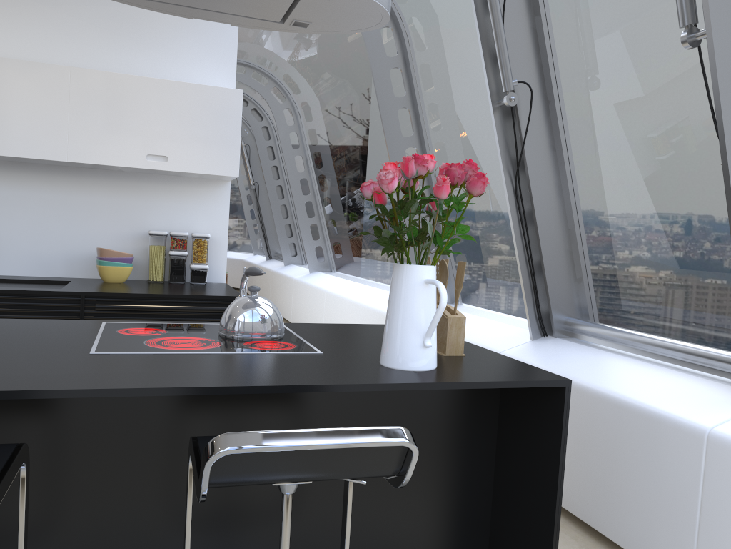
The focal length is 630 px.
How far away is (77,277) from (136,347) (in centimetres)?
235

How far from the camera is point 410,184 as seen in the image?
1.69 metres

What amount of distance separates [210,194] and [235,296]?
1.00 m

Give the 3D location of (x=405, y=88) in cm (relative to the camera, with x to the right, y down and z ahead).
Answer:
(30, -139, 475)

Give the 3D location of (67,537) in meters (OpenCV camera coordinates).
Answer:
(-0.77, 0.68, 1.64)

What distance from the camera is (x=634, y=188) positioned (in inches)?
115

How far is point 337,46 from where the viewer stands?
5864mm

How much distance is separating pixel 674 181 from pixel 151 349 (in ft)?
7.23

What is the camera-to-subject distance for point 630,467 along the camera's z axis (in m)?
2.47

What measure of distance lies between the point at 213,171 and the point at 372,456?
9.35 ft

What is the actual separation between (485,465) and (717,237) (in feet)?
4.53

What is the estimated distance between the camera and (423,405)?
1.95m

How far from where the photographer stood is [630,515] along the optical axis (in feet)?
8.06

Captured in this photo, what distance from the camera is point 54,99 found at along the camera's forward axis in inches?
135

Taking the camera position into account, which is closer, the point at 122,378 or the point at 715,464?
the point at 122,378

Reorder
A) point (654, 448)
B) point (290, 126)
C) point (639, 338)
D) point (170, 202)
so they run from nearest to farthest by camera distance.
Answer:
point (654, 448), point (639, 338), point (170, 202), point (290, 126)

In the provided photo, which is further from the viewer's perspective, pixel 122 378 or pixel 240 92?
pixel 240 92

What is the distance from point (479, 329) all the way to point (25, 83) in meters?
2.92

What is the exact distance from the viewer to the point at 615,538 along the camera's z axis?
2.53 m

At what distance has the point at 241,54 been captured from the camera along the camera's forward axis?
741 cm

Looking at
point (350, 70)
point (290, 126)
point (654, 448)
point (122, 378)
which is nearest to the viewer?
point (122, 378)

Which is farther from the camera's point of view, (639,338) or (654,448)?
(639,338)

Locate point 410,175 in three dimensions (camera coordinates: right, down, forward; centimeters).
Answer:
(12, -26, 167)
